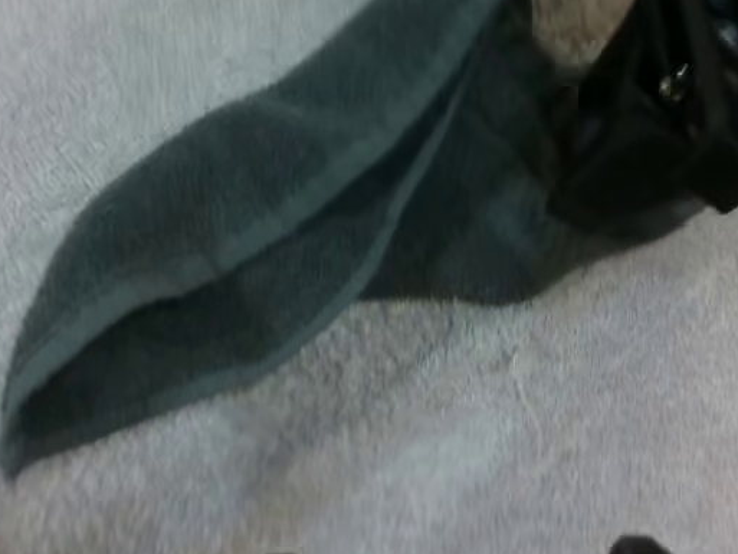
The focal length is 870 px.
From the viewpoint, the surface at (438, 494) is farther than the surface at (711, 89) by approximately 3.0in.
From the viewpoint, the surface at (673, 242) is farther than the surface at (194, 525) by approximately 1.8in.
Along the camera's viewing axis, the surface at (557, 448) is 11.9in out.
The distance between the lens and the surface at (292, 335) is 11.8in.
